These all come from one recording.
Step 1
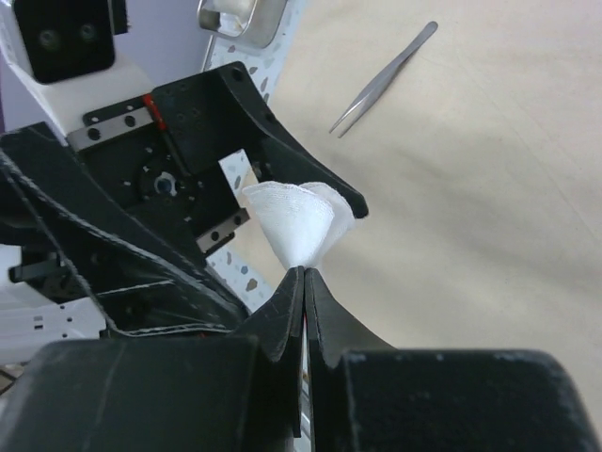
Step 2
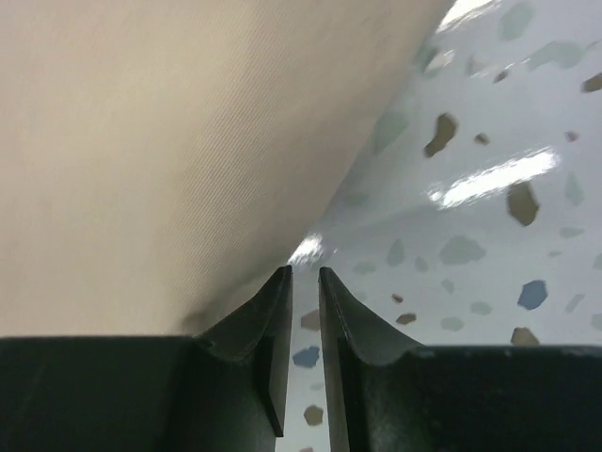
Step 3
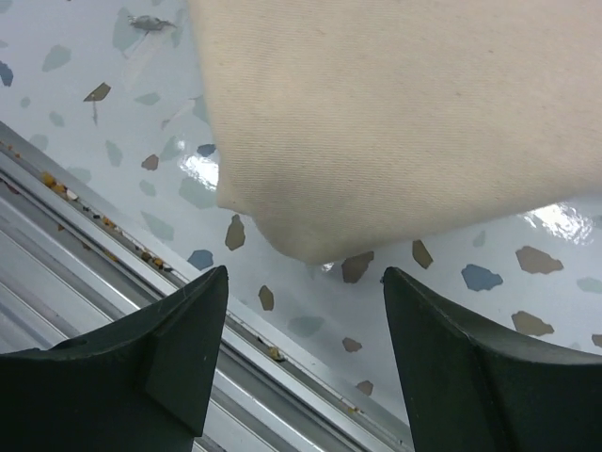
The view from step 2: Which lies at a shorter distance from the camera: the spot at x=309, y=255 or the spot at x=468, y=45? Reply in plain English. Going with the spot at x=468, y=45.
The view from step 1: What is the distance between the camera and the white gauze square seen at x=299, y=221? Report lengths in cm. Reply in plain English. The depth is 14.9 centimeters.
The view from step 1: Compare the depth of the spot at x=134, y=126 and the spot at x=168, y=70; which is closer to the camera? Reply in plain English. Going with the spot at x=134, y=126.
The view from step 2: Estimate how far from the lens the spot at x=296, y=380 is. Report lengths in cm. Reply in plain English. Estimated at 21.9 centimeters.
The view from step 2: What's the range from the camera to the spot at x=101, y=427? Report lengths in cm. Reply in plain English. Approximately 2.9 centimeters.
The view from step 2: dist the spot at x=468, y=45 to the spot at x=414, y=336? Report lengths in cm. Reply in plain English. roughly 13.9 centimeters
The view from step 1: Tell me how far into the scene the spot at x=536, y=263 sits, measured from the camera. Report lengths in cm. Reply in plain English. Close to 25.6 centimeters.
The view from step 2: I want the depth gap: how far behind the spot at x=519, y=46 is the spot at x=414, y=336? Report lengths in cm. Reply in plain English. The spot at x=414, y=336 is farther by 4.9 centimeters.
